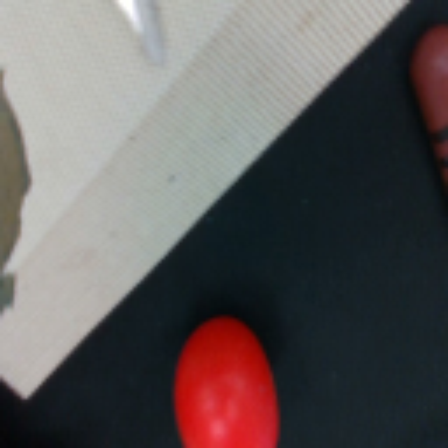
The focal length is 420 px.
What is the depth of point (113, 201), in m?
0.192
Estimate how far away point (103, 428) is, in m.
0.258
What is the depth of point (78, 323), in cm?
22.1
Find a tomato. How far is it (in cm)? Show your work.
Location: (225, 386)
Opposite edges: (176, 383), (271, 383)
Size in the image = 271 - 176 = 95 px
Actual size ≈ 4.6 cm
Distance from the camera = focal length · actual size / size in the image = 420 · 4.6 / 95 = 20.3 cm
